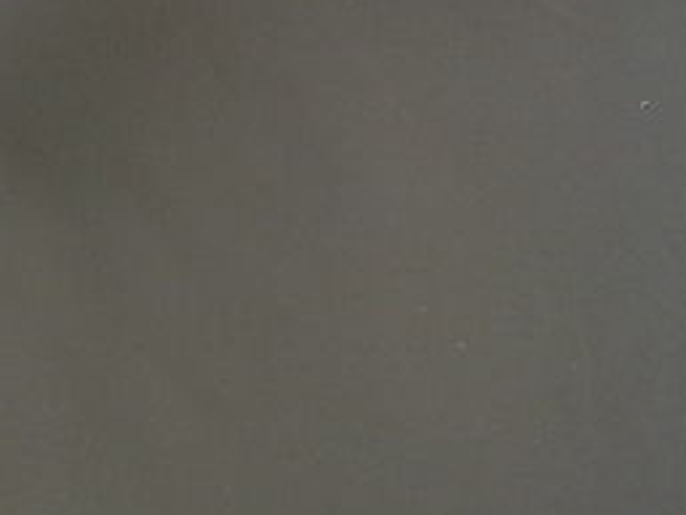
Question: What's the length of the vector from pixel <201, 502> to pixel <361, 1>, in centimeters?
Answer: roughly 15.0 centimeters

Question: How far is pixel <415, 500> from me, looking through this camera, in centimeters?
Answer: I'd say 34.8 centimeters.

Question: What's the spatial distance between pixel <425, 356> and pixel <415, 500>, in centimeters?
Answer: That's roughly 3.9 centimeters.

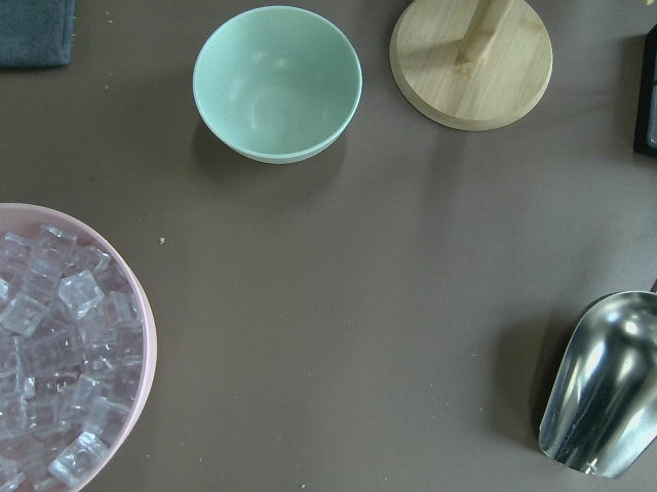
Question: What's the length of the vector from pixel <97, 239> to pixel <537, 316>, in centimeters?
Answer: roughly 34.4 centimeters

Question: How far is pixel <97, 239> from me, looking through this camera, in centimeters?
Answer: I'd say 31.5 centimeters.

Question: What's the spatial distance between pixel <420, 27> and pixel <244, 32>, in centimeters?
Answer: That's roughly 16.2 centimeters.

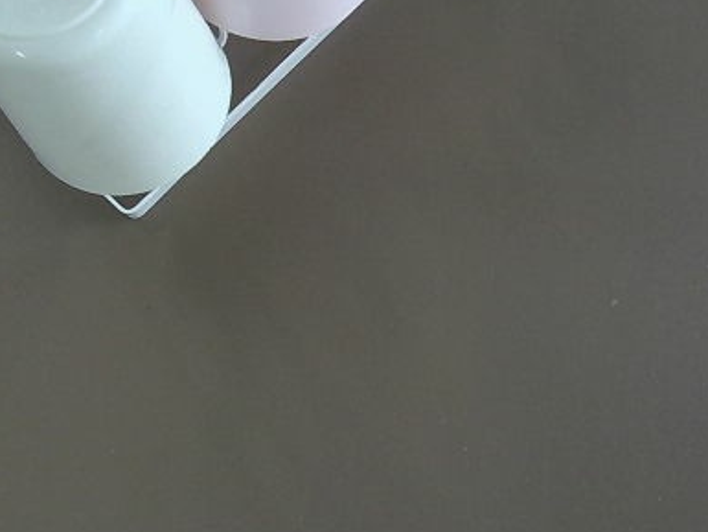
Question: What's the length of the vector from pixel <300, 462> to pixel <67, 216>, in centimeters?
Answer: roughly 14.7 centimeters

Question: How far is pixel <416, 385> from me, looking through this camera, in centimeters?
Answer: I'd say 37.4 centimeters.

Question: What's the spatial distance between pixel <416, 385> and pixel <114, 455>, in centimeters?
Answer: That's roughly 13.1 centimeters.

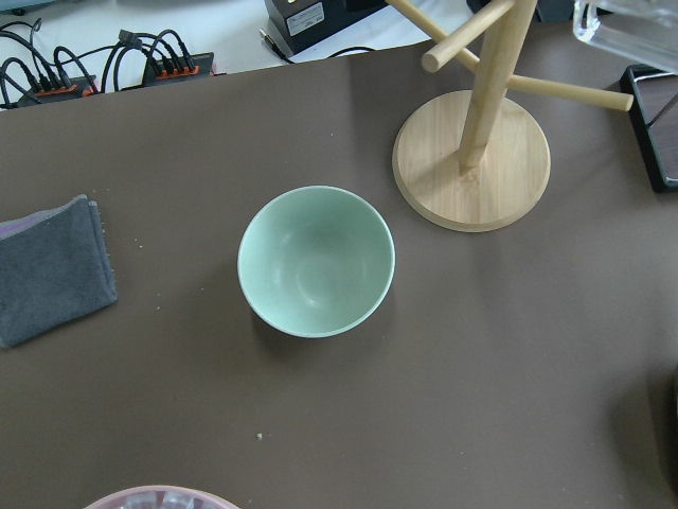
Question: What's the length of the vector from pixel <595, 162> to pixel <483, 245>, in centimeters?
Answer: roughly 13.8 centimeters

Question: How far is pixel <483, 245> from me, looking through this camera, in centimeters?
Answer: I'd say 46.0 centimeters.

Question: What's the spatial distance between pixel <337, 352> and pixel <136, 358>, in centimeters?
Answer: That's roughly 19.2 centimeters.

